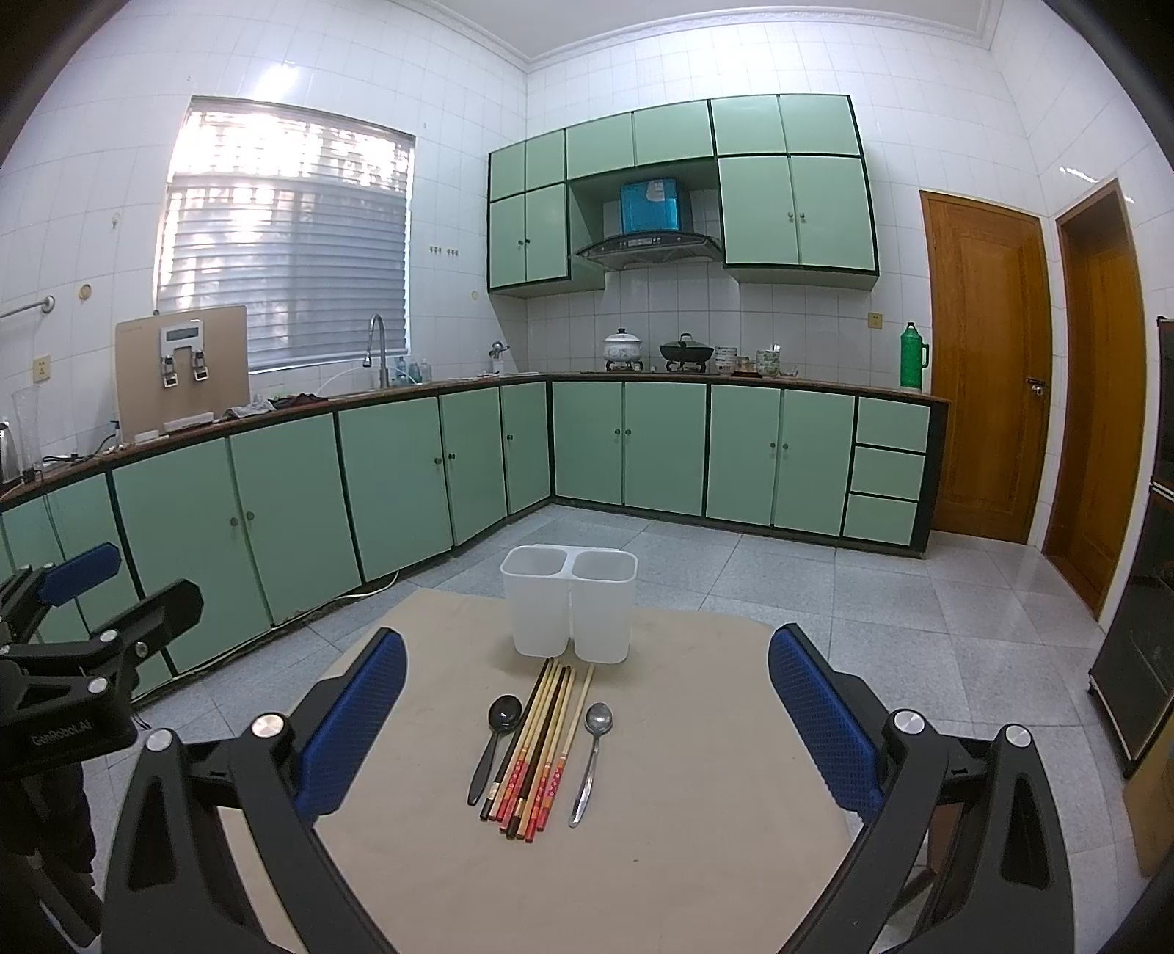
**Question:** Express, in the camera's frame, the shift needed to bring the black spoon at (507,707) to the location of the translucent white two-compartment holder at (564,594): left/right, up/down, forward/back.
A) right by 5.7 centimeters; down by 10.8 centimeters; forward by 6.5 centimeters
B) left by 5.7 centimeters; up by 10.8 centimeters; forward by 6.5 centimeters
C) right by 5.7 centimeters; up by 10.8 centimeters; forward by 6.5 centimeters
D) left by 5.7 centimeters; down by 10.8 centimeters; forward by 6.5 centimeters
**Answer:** C

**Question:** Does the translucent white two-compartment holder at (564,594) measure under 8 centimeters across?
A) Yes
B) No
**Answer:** B

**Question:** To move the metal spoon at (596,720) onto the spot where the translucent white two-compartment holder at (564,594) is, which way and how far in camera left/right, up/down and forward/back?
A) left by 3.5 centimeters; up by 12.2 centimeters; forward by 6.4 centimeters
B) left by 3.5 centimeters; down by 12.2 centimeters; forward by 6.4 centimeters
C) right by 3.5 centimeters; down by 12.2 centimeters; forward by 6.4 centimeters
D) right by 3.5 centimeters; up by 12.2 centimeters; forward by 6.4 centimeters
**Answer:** A

